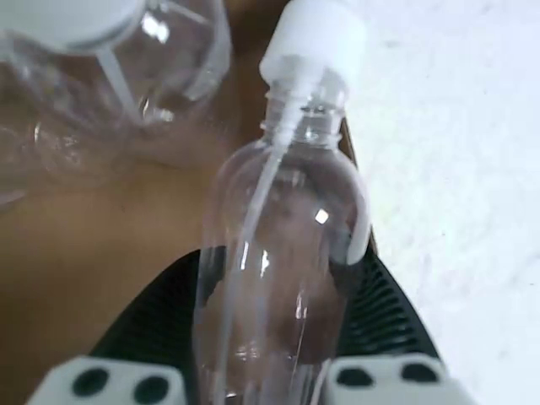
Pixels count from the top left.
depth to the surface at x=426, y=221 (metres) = 0.173
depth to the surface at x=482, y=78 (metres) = 0.172
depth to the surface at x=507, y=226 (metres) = 0.175
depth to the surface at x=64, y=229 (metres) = 0.163
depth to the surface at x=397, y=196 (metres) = 0.172
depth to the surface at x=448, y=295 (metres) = 0.174
